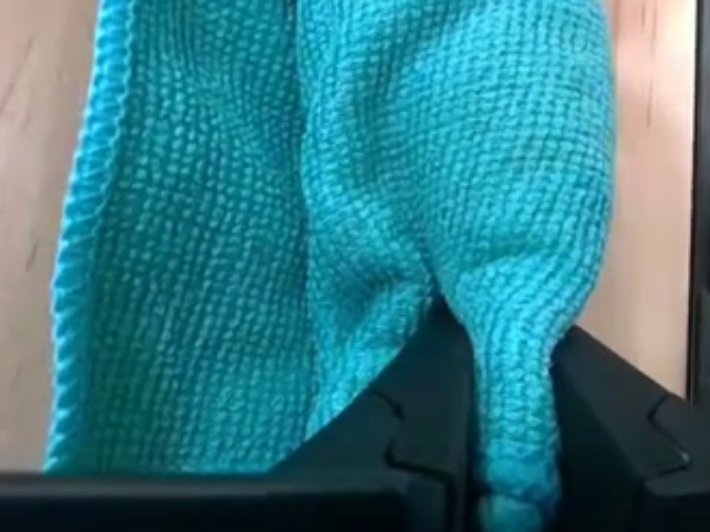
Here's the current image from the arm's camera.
> Lining up with the teal microfiber towel near (341, 169) — what's the left/right and up/down move for the gripper? Give it in cm.
left by 2.6, up by 2.5
> How far forward, along the gripper's axis, is the teal microfiber towel near (341, 169) from the tips of the jaws? Give it in cm. Number only.
0.8
